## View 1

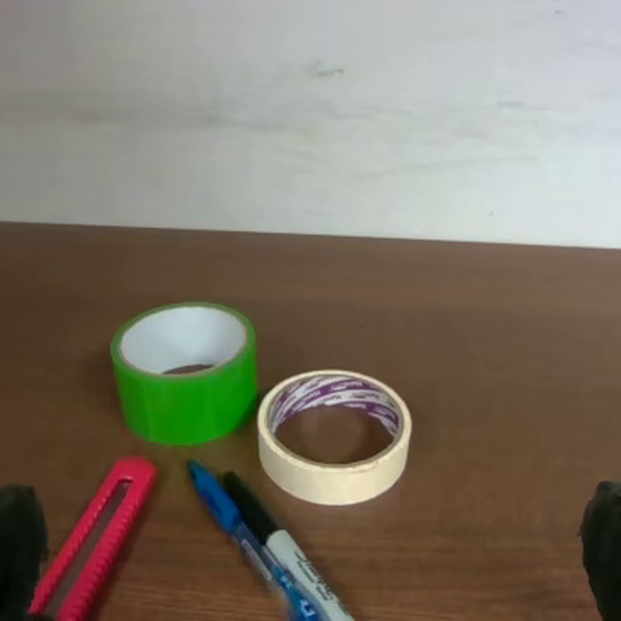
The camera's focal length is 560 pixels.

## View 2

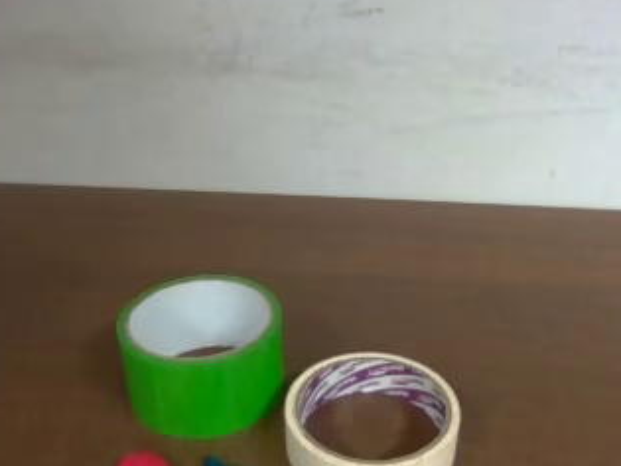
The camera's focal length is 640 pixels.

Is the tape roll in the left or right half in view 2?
left
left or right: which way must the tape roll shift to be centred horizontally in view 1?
right
